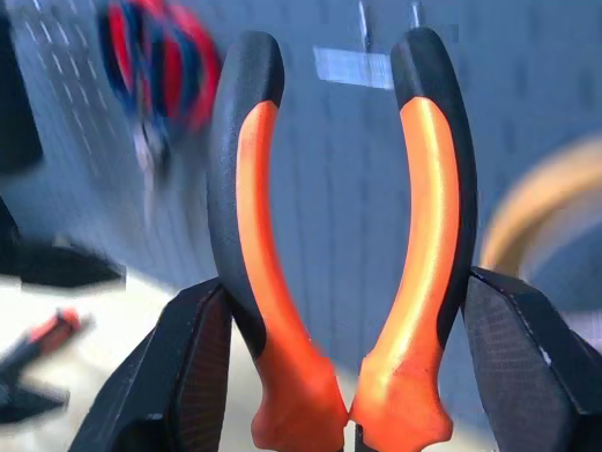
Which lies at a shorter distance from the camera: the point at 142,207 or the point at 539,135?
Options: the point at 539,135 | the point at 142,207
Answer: the point at 539,135
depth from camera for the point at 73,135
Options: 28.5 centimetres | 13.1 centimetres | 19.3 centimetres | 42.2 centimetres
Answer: 42.2 centimetres
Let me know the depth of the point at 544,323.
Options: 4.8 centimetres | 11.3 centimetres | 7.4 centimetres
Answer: 7.4 centimetres
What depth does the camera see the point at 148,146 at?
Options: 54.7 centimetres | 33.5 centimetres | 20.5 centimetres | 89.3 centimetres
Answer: 33.5 centimetres
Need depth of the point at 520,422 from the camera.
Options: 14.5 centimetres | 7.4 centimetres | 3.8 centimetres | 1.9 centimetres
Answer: 7.4 centimetres
